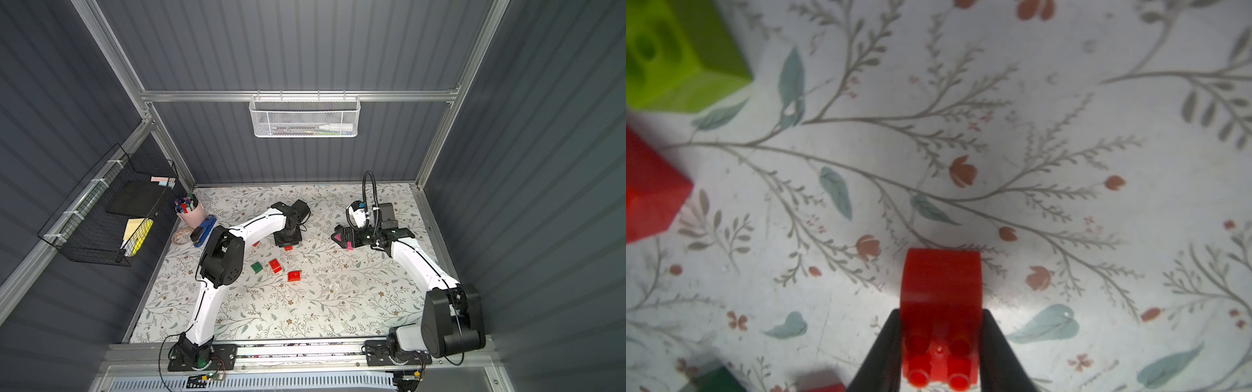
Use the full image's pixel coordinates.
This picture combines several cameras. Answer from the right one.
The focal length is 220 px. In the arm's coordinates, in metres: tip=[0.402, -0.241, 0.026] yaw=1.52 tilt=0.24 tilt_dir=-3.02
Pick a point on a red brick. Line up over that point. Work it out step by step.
Red brick: at (941, 288)
Spot straight below the gripper: (938, 320)
Offset right in the picture ≈ 0.002 m
Offset up in the picture ≈ 0.019 m
Picture right, in the arm's axes = (cos(yaw), sin(yaw)) = (cos(1.52), sin(1.52)) = (0.051, 0.999)
Picture up, in the arm's axes = (-sin(yaw), cos(yaw)) = (-0.999, 0.051)
Move = offset right × picture right + offset up × picture up = 0.002 × (0.051, 0.999) + 0.019 × (-0.999, 0.051) = (-0.019, 0.003) m
Goal = tip + move = (0.402, -0.241) + (-0.019, 0.003) = (0.383, -0.238) m
Distance to move = √((-0.019)² + 0.003²) = 0.019 m
Lined up to begin with (within 0.02 m)? 0.019 < 0.02, so yes
